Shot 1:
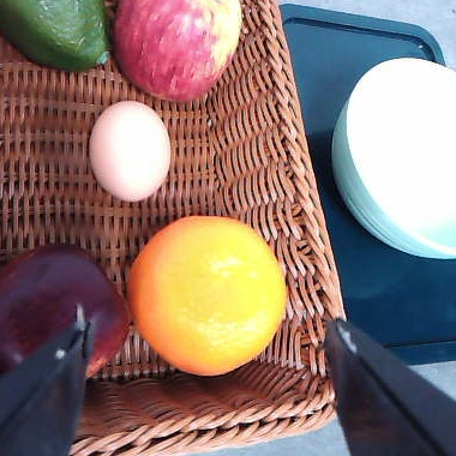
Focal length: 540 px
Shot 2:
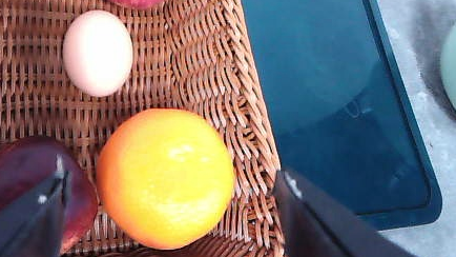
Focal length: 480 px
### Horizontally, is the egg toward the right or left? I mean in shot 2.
Left.

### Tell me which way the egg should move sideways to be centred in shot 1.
Right.

